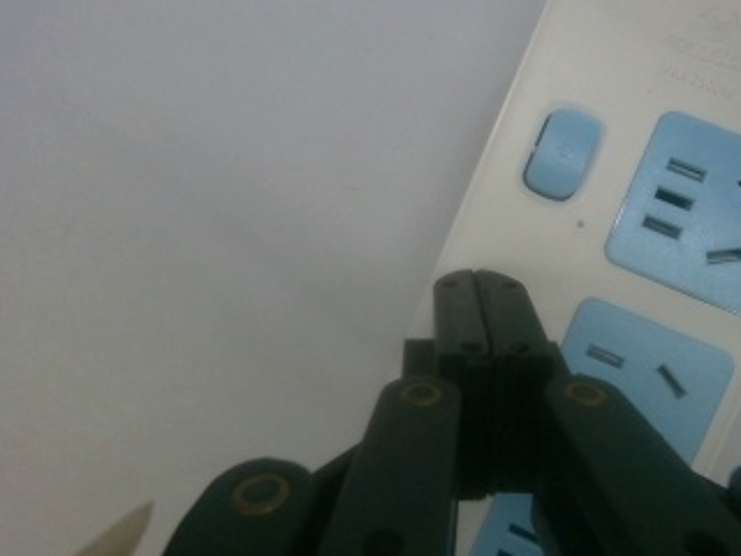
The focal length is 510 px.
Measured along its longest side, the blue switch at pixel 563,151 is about 19 mm.
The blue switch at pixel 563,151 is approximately 12 mm in width.
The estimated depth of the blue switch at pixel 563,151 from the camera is 106 mm.
